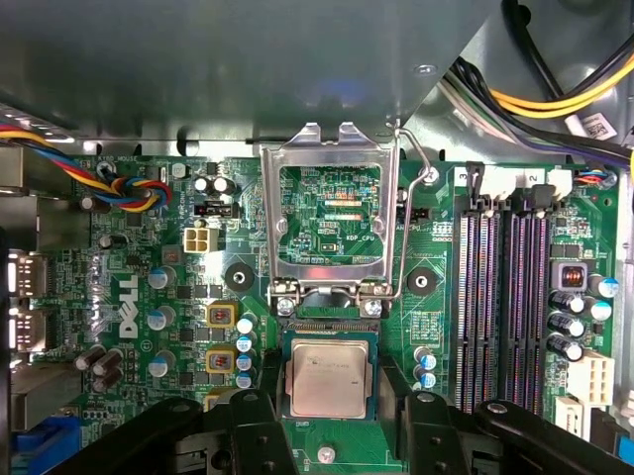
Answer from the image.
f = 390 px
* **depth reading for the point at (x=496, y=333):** 0.158 metres.
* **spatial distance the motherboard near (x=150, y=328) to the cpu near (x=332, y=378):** 0.078 metres.
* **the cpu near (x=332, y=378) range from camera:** 0.155 metres.
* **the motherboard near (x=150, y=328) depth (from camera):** 0.163 metres.
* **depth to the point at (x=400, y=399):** 0.115 metres.
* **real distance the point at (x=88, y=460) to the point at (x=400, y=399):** 0.080 metres.
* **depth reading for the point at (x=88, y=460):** 0.079 metres.
